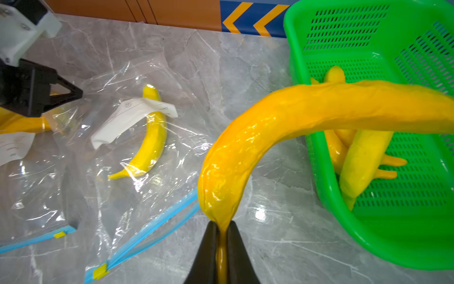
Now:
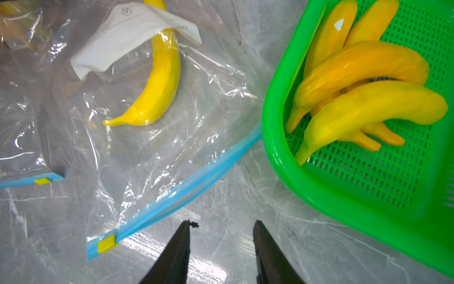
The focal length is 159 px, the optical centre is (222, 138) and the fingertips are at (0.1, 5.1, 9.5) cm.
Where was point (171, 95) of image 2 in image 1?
[159, 152]
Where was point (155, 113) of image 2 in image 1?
[146, 166]
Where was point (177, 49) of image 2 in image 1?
[158, 123]
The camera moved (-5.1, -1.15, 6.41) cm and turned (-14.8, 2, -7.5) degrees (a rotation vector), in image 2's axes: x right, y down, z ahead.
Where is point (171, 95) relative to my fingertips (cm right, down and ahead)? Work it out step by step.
Same point in image 1: (159, 152)
Lens distortion: small
Corrected for the turn = (159, 152) rotated by (14.8, -2, 7.5) degrees = (153, 102)
Disparity in x = 153 - 171 = -18 px
Pixels from centre = 153 - 222 = -69 px
Depth = (focal length * move right - pixels from centre * move ahead) / disparity = (159 * (-5.1) - (-69) * 6.41) / (-18) = (-810.9 - (-442.29)) / (-18) = -368.61 / (-18) = 20.5 cm
Right of the camera: about -6.5 cm
Down from the camera: about -5.2 cm
From the fingertips = (right, down, depth) - fingertips = (-6.5, -5.2, 20.5) - (0.1, 5.1, 9.5) = (-6.6, -10.3, 11.0) cm
Between the fingers? no
